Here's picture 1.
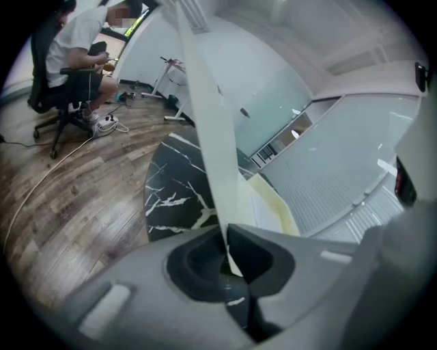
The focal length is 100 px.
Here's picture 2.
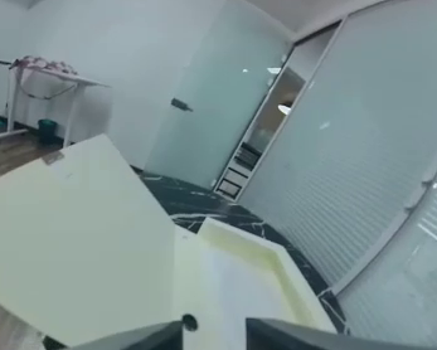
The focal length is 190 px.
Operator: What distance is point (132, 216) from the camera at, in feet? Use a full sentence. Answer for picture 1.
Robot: Seen from the camera, point (132, 216) lies at a depth of 1.8 ft.
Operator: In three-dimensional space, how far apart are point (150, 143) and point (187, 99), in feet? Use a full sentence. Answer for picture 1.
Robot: The Euclidean distance from point (150, 143) to point (187, 99) measures 3.6 ft.
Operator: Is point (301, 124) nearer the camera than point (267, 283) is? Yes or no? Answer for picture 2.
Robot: No.
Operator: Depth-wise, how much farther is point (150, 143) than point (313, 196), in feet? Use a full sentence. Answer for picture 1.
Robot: Subtracting the depth of point (313, 196) from that of point (150, 143) gives 1.6 ft.
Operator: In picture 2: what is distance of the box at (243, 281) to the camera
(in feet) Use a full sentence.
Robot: In camera coordinates, the box at (243, 281) has a depth of 1.1 ft.
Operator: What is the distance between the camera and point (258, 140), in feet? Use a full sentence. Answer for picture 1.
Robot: Relative to the camera, point (258, 140) sits at a depth of 6.6 ft.
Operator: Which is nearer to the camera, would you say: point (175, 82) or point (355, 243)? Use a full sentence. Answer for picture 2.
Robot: Between point (175, 82) and point (355, 243), the one closer to the camera is point (355, 243).
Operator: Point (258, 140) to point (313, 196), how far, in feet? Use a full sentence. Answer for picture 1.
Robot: The distance separating point (258, 140) and point (313, 196) is roughly 5.5 ft.
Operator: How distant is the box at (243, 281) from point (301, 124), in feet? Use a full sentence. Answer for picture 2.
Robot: Between point (301, 124) and the box at (243, 281), the distance is 3.7 ft.
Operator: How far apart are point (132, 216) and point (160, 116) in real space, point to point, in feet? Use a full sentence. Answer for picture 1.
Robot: As the crow flies, point (132, 216) to point (160, 116) is 5.5 ft.
